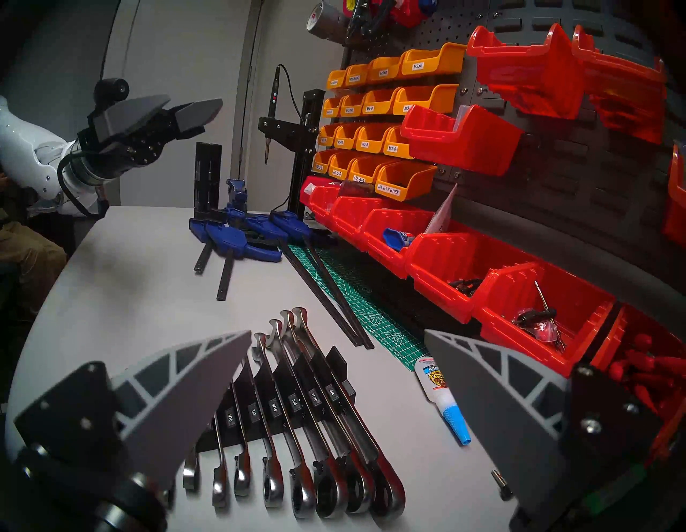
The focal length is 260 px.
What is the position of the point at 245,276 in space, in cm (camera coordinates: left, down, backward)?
(16.4, 2.2, -45.2)

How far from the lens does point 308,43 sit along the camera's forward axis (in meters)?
1.300

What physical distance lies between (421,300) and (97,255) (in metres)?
0.597

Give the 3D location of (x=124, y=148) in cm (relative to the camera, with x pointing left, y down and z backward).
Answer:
(22.6, -12.2, -23.7)

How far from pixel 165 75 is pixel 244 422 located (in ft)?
7.519

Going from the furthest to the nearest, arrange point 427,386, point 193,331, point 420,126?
point 420,126, point 193,331, point 427,386

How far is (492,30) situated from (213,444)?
2.241ft

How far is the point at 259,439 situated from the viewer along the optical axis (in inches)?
7.98

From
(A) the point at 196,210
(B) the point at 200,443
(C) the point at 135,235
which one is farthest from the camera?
(A) the point at 196,210

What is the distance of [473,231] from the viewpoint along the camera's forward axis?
0.407 metres

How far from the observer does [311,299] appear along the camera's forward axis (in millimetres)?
430

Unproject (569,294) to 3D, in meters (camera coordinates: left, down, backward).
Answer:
(-0.295, 0.038, -0.292)

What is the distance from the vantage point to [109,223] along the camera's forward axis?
0.533 meters

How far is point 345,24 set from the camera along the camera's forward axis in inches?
22.60

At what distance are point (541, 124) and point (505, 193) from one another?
0.116m

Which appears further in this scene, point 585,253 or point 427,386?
point 585,253

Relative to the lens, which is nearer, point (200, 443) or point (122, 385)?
point (122, 385)

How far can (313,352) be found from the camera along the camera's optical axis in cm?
28.2

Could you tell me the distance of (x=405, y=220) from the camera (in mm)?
432

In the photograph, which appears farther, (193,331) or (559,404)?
(193,331)

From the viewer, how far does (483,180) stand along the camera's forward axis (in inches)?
16.45

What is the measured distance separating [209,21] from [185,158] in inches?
41.04

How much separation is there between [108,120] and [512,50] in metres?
0.401
